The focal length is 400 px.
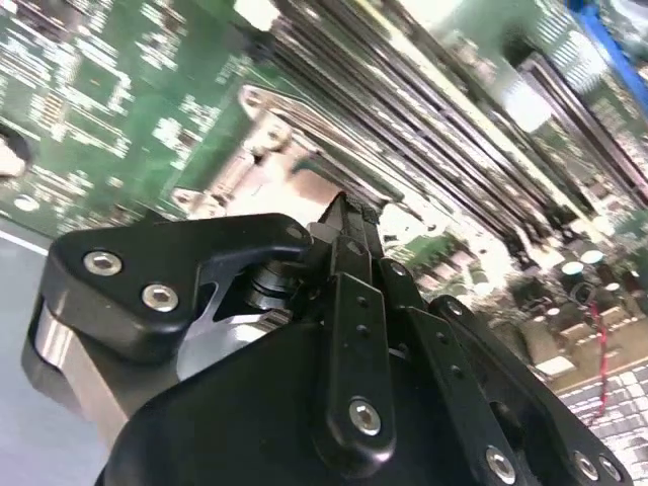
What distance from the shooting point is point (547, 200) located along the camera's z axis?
0.168 meters

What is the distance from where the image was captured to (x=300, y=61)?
131mm

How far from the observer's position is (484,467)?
64 mm

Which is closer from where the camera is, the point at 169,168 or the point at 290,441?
the point at 290,441

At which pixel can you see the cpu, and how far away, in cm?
(303,188), 16.1 cm

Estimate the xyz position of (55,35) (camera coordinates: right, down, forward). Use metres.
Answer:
(-0.078, -0.060, 0.116)

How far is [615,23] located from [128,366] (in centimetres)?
15.0

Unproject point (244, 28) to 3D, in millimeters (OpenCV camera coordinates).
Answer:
(-22, -59, 112)

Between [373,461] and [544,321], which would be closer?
[373,461]

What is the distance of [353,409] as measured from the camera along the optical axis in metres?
0.065

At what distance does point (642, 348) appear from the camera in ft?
0.639

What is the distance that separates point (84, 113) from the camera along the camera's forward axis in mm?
147

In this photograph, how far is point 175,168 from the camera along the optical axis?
0.163m

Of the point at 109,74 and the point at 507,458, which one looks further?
the point at 109,74

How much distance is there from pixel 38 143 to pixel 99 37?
55mm

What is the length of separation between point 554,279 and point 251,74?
0.178m

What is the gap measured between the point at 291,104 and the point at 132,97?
5.7 centimetres

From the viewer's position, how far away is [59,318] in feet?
0.231
